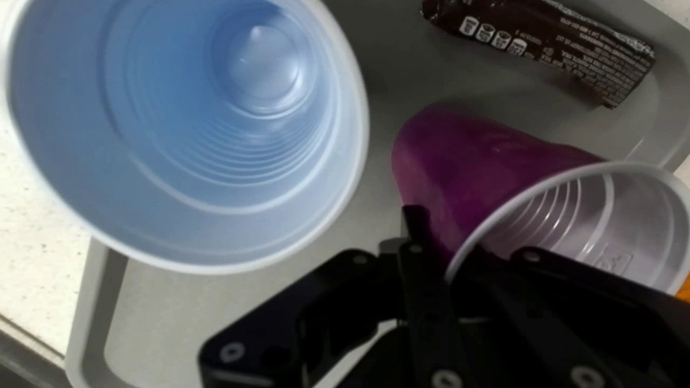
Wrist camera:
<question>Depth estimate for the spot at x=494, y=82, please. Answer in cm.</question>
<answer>22.1 centimeters, roughly.</answer>
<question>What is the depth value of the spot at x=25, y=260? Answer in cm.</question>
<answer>Close to 26.4 centimeters.</answer>
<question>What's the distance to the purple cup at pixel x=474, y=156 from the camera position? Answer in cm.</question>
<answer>Roughly 14.4 centimeters.</answer>
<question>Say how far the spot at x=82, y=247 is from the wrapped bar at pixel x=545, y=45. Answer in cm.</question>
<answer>That's roughly 30.0 centimeters.</answer>
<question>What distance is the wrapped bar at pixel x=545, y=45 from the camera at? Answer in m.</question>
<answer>Estimated at 0.187 meters.</answer>
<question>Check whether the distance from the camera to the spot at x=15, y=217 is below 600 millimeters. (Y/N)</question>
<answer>Y</answer>
